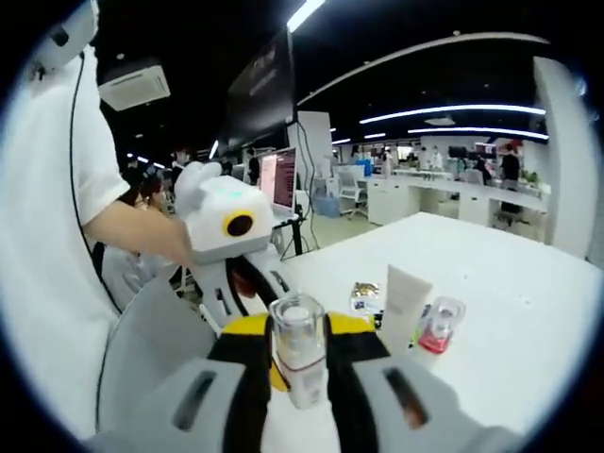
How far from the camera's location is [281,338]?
0.344ft

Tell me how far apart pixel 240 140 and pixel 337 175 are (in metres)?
3.11

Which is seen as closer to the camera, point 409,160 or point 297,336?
point 297,336

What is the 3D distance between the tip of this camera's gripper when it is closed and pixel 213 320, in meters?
0.08

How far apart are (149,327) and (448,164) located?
18.326 feet

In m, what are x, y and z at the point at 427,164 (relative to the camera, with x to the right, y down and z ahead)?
(3.378, -1.613, 4.309)

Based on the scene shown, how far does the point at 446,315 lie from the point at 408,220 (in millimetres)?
905

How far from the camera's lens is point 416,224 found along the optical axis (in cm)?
85.8

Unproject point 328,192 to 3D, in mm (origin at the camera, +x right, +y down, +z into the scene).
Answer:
(560, -647, 3800)

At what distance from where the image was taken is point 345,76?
2.63m

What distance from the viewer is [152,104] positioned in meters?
2.13

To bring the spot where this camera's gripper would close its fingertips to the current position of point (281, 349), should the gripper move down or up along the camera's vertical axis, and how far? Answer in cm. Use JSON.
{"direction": "down", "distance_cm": 2.2}

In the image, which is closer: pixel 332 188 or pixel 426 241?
pixel 426 241

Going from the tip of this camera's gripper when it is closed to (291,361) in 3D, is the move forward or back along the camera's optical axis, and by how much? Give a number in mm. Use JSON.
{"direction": "back", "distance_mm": 26}

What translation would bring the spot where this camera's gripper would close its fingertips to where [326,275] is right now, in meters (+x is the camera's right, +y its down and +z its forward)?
(0.063, 0.088, 0.423)

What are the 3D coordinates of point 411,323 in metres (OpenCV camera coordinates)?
(0.124, 0.110, 0.176)

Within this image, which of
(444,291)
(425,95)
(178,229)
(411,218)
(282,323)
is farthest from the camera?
(425,95)

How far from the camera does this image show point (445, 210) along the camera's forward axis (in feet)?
9.93

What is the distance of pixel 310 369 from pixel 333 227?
306.6 cm

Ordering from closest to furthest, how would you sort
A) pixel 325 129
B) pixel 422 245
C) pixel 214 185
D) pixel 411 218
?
pixel 214 185, pixel 422 245, pixel 411 218, pixel 325 129

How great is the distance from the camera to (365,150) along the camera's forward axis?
16.242 ft

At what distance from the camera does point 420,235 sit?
0.72 metres

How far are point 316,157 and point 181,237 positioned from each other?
4.67 meters

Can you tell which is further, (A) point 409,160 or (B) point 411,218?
(A) point 409,160

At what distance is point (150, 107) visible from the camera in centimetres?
220.1

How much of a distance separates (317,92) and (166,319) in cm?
424.7

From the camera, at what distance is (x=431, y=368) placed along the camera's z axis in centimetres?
14.1
